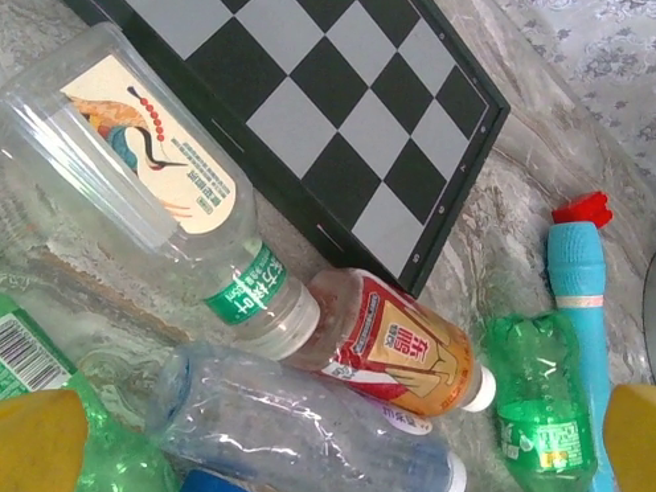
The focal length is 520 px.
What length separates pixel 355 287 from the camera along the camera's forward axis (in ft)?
0.85

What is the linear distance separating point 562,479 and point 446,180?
209 millimetres

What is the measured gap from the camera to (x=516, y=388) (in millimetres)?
358

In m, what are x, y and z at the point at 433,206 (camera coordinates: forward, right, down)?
(0.319, 0.065, -0.024)

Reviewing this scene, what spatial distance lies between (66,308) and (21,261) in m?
0.03

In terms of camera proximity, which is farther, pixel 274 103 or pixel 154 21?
pixel 274 103

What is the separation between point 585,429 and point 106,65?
13.85 inches

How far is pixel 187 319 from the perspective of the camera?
10.36 inches

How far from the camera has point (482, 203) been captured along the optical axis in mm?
412

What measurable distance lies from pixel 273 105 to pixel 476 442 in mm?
273

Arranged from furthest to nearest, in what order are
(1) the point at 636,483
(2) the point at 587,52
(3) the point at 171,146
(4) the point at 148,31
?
(2) the point at 587,52
(4) the point at 148,31
(3) the point at 171,146
(1) the point at 636,483

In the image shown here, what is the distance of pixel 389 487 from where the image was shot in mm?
260

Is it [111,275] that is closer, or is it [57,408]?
[57,408]

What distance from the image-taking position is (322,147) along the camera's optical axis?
0.28m

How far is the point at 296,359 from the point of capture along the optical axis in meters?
0.26

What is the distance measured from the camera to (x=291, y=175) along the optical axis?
262 mm

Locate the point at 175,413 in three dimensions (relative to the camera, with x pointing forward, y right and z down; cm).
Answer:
(21.1, -6.1, 6.7)

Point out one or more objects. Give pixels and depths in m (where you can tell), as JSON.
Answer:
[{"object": "clear bluish bottle", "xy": [302, 426]}, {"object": "orange-labelled bottle", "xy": [394, 347], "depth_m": 0.264}]
